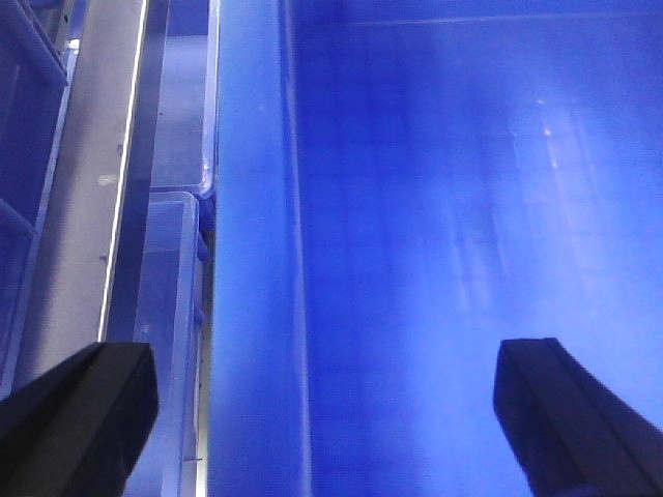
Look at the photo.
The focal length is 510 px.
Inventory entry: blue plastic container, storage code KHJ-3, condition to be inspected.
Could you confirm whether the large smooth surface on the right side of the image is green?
The large smooth surface on the right is blue, not green.

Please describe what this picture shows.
A close view shows a large, smooth blue surface with a raised edge beside a greyish strip and further blue parts on the left, with two dark gripper fingers at the lower corners.

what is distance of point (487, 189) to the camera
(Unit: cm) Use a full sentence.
As far as I can tell, point (487, 189) is 28.7cm from the camera.

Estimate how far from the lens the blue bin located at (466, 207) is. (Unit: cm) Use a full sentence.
The blue bin located at (466, 207) has a depth from the camera of 28.3cm.

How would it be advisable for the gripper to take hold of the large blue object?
Grip its raised edge gently.

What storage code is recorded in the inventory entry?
The code is KHJ-3.

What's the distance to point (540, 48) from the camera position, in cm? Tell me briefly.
The distance between the lens and point (540, 48) is 31.9cm.

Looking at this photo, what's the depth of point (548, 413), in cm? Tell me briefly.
The camera is separated from point (548, 413) by 8.6cm.

